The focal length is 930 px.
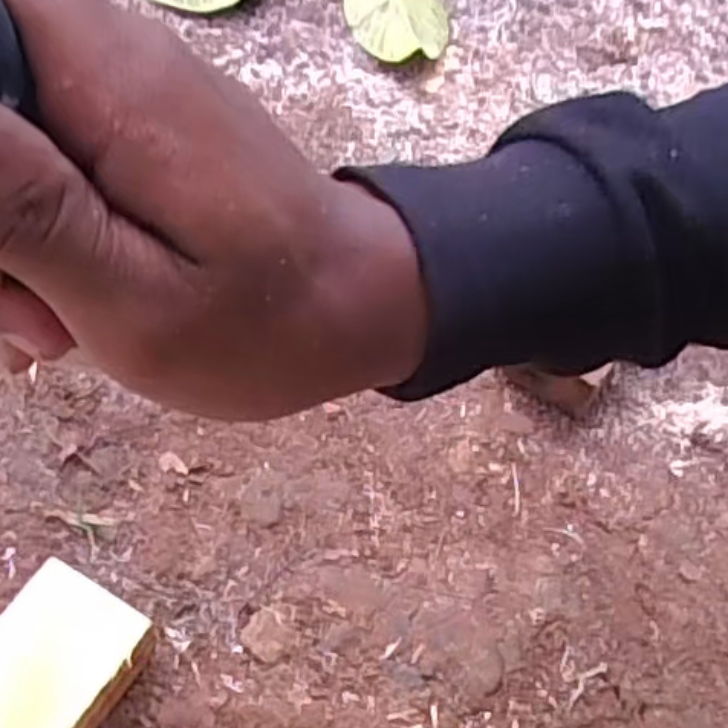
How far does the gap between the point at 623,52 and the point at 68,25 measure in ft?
2.016

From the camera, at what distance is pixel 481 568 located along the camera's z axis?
18.40 inches

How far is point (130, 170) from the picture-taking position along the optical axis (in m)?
0.165

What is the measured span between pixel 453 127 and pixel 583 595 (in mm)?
329

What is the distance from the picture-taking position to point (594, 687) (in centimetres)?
44.3

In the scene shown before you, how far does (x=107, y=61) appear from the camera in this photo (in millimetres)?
161

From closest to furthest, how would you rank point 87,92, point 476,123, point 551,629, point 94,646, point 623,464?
1. point 87,92
2. point 94,646
3. point 551,629
4. point 623,464
5. point 476,123

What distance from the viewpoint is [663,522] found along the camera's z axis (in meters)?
0.493

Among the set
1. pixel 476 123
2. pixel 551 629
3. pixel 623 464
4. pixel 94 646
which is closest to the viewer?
pixel 94 646

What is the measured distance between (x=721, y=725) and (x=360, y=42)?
496mm

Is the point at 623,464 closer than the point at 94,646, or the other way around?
the point at 94,646

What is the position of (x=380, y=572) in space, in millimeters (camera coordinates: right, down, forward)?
(8, 104, 461)

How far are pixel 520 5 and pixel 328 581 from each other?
1.553ft

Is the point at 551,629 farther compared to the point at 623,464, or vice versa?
the point at 623,464

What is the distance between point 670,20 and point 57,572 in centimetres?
60.2

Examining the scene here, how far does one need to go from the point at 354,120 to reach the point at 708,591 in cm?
37.0

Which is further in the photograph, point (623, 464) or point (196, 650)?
point (623, 464)

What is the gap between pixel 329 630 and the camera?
0.441 meters

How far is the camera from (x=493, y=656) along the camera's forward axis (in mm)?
442

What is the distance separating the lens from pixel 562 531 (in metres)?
0.484

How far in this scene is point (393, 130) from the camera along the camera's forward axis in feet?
2.088

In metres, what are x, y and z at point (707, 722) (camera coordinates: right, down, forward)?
(0.159, 0.167, 0.437)

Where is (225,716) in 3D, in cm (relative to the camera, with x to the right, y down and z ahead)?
(-6.3, 16.0, 41.7)
